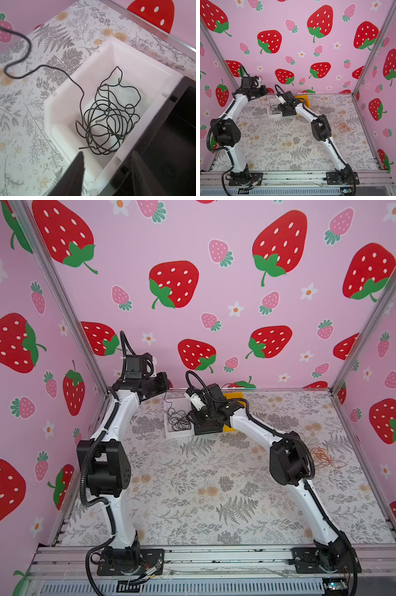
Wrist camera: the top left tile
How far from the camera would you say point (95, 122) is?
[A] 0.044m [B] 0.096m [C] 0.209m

C

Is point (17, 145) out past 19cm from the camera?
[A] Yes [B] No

A

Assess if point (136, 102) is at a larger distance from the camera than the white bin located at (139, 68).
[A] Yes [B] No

A

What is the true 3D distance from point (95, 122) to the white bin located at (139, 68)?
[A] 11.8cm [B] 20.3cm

A

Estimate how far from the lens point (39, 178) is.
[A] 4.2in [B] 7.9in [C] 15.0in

B

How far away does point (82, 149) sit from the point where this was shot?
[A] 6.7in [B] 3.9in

A

